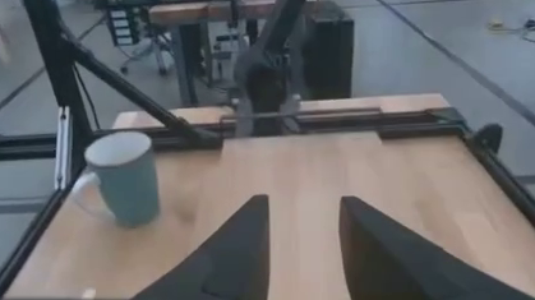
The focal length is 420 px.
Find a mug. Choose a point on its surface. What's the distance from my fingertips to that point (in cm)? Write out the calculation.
Where the fingertips would meet: pixel (300, 227), depth ≈ 10.9 cm
Mug: pixel (119, 155), depth ≈ 57.0 cm
Ahead = object depth − fingertip depth = 57.0 − 10.9 = 46.1 cm
Right of the fingertips ≈ -20.2 cm
Down from the fingertips ≈ -2.0 cm
Total distance = √(ahead² + right² + down²) = √(46.1² + (-20.2)² + (-2.0)²) = 50.4 cm
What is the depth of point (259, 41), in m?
0.74
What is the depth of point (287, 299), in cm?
31.2
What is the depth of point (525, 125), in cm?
213.7
